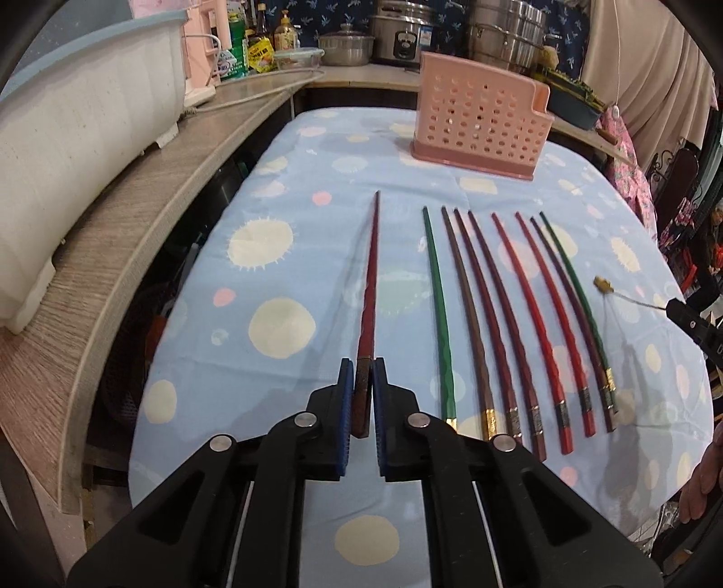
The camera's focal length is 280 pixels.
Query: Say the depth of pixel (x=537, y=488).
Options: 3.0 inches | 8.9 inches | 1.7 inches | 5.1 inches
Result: 1.7 inches
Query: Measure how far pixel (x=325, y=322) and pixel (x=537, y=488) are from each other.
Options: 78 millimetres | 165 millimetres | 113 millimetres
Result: 165 millimetres
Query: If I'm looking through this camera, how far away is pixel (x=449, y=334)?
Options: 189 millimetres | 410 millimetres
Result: 189 millimetres
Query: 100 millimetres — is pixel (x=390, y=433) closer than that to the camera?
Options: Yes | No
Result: Yes
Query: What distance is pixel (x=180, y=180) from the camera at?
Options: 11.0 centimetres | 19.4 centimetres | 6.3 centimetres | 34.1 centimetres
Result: 19.4 centimetres
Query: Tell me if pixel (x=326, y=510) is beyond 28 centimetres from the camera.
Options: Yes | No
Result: No
